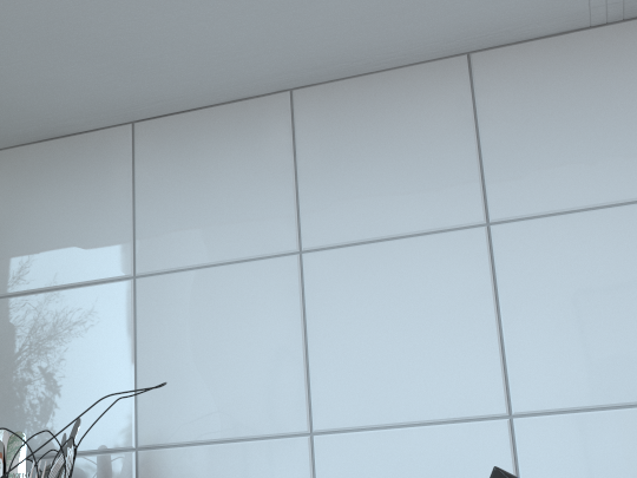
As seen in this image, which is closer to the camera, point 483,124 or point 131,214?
point 483,124

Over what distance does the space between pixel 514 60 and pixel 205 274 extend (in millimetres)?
377

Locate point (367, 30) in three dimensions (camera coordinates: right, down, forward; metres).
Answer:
(0.05, -0.20, 1.04)

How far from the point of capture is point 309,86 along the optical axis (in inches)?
44.7

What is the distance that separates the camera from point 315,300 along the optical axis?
3.46 ft

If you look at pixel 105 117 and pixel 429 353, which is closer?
pixel 429 353

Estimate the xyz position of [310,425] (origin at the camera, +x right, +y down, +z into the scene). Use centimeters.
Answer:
(-1, 18, 102)

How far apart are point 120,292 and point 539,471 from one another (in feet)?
1.53

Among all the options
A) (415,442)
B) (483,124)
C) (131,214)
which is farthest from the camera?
(131,214)

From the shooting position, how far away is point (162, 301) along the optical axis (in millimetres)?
1099

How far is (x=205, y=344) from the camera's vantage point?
1.07m

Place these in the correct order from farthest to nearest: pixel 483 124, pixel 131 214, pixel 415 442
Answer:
pixel 131 214
pixel 483 124
pixel 415 442

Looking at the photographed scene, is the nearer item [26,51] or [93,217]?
[26,51]

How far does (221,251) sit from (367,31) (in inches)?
10.5

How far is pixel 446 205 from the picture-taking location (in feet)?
3.45

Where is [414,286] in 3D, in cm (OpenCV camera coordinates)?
(9, 5, 103)

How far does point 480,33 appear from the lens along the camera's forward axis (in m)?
1.06

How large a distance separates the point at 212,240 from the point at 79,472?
282 mm

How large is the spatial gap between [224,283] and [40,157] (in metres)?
0.29

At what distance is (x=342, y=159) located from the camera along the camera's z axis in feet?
3.59

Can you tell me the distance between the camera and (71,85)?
109cm

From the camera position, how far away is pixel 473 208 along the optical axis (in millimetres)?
1043

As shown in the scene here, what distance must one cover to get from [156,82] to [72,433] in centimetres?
38
